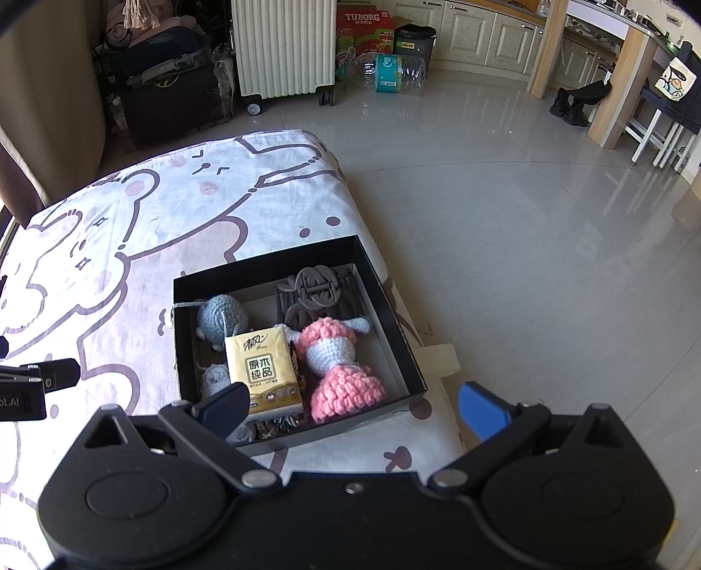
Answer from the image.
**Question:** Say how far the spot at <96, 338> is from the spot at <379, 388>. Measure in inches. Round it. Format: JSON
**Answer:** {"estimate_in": 14}

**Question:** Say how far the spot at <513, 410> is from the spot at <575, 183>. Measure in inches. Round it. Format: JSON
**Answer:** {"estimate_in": 47}

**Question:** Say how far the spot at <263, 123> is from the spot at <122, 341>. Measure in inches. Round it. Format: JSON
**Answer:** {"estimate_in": 36}

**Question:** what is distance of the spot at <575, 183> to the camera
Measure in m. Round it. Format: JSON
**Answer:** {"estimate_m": 0.90}

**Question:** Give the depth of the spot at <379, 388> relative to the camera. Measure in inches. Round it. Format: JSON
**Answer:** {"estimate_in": 10}

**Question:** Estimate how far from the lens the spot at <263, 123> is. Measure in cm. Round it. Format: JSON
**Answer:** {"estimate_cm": 96}

